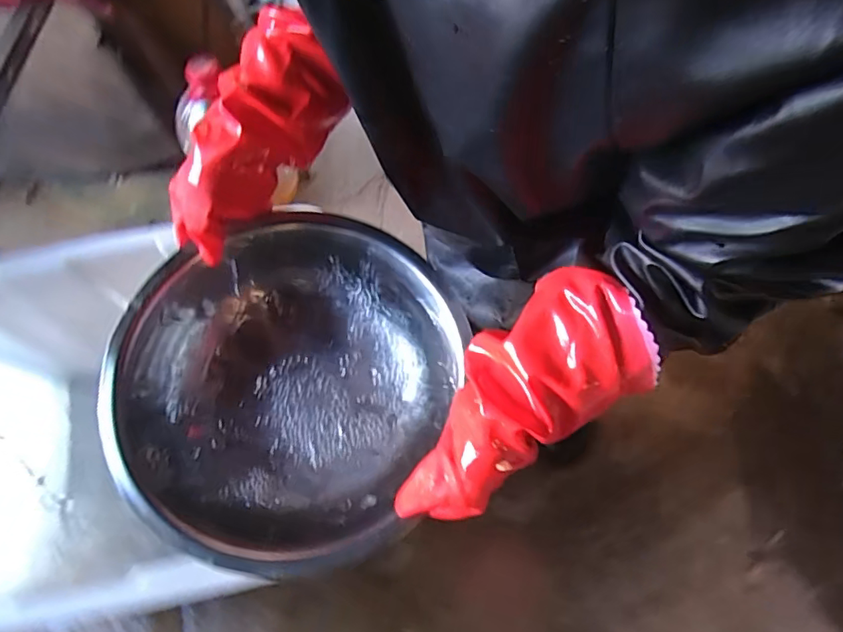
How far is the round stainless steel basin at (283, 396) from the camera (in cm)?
51.4
